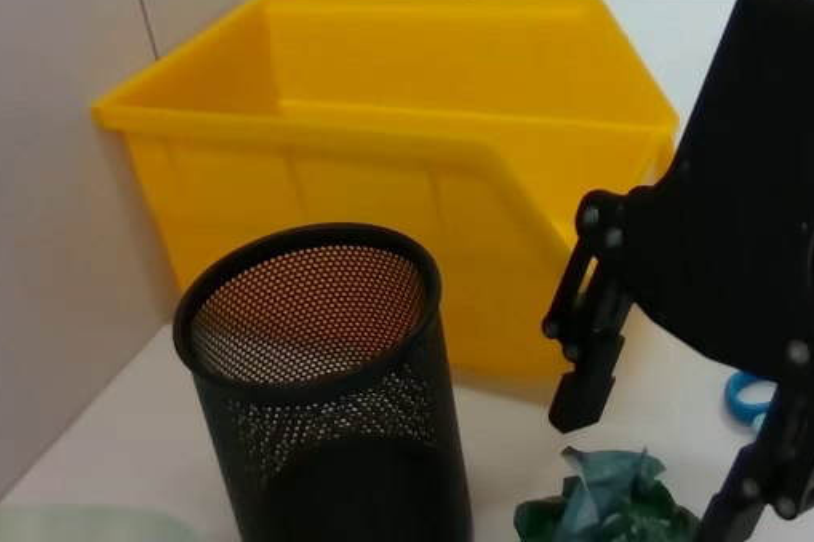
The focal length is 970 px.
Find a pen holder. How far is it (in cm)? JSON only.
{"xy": [311, 334], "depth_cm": 34.1}
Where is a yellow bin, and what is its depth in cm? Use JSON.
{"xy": [271, 125], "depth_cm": 37.5}
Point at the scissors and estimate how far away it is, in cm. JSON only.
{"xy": [747, 413], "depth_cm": 35.7}
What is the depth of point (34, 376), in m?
0.399
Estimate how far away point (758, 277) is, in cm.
20.7
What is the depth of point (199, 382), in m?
0.274
